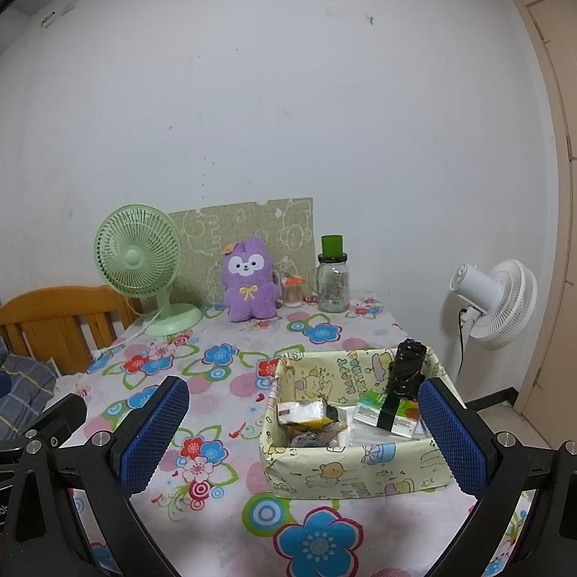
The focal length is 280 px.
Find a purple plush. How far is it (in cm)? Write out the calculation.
Pixel: (251, 291)
Edges: (223, 282), (272, 276)
Span in pixels = sqrt((272 - 223)**2 + (282 - 276)**2) = 49 px
Real span ~ 12.5 cm
Distance from the camera = focal length * real span / span in pixels = 280 * 12.5 / 49 = 71.4 cm
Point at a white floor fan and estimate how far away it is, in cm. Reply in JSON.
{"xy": [501, 297], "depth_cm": 65.3}
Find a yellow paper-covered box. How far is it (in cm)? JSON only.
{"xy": [338, 376], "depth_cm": 34.2}
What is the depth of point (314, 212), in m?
0.741
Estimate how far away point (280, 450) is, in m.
0.202
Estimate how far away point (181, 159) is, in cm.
64.9
